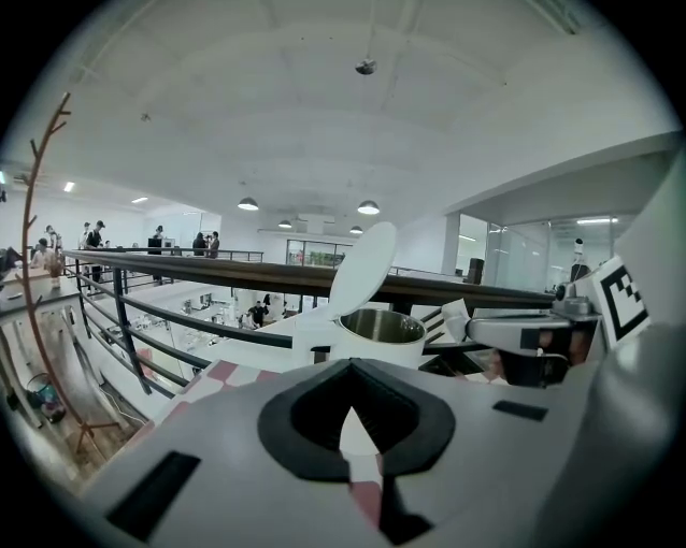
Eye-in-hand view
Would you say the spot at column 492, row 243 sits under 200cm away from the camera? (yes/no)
no
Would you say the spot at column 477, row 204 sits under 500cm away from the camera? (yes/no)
yes
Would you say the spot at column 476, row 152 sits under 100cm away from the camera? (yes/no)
no
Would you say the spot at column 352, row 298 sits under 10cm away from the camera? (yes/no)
no
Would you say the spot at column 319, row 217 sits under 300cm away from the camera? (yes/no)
no
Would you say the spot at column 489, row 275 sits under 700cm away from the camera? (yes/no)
yes
